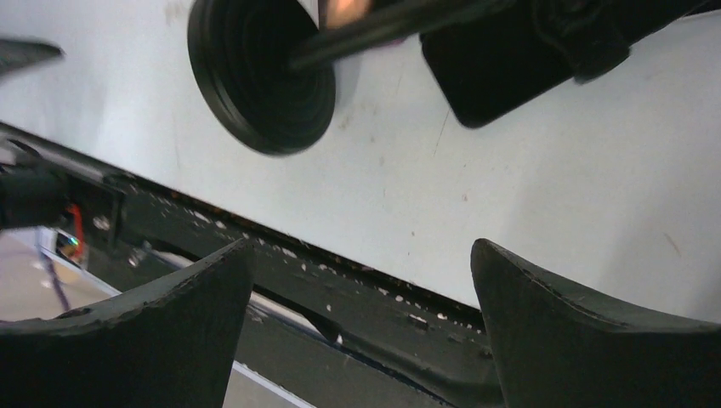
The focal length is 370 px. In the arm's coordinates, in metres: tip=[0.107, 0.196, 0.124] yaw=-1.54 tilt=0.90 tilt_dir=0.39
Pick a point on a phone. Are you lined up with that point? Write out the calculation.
Phone: pixel (502, 72)
Going straight down, the gripper lands at: (434, 218)
Offset right in the picture ~ 0.045 m
Offset up in the picture ~ 0.095 m
Picture right, in the arm's axes = (cos(yaw), sin(yaw)) = (cos(-1.54), sin(-1.54)) = (0.031, -1.000)
Picture up, in the arm's axes = (-sin(yaw), cos(yaw)) = (1.000, 0.031)
Move = offset right * picture right + offset up * picture up = 0.045 * (0.031, -1.000) + 0.095 * (1.000, 0.031) = (0.096, -0.042) m
New position = tip + move = (0.107, 0.196) + (0.096, -0.042) = (0.203, 0.154) m
Length of the move = sqrt(0.096**2 + (-0.042)**2) = 0.105 m
Lined up (within 0.02 m)? 0.105 >= 0.02, so no
